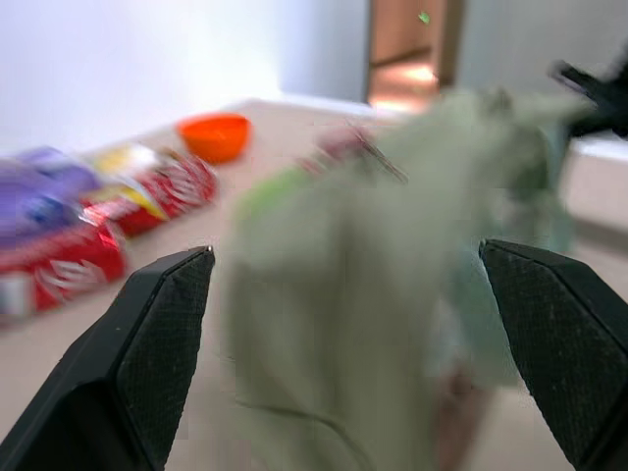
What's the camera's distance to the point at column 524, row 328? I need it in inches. Around 3.3 inches
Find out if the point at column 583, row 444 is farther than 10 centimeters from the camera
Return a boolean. False
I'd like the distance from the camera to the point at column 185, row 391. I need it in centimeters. Around 7.9 centimeters
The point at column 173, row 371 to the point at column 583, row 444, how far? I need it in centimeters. Around 7.3 centimeters
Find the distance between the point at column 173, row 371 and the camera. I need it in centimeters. Around 7.4 centimeters
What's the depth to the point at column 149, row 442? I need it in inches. Around 2.5 inches
